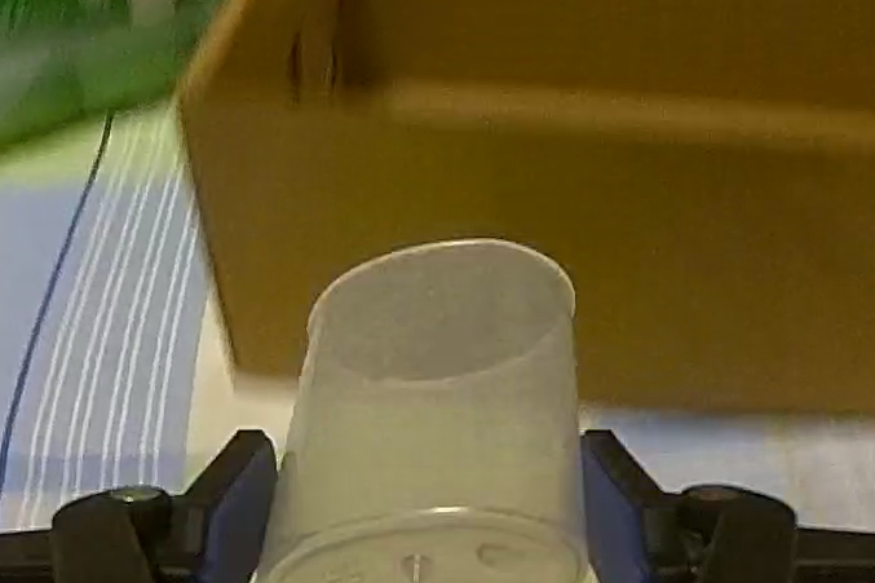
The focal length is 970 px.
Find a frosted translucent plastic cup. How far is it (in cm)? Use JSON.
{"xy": [428, 499], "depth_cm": 13.1}
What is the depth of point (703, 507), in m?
0.101
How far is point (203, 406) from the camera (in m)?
0.351
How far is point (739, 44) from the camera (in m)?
0.466
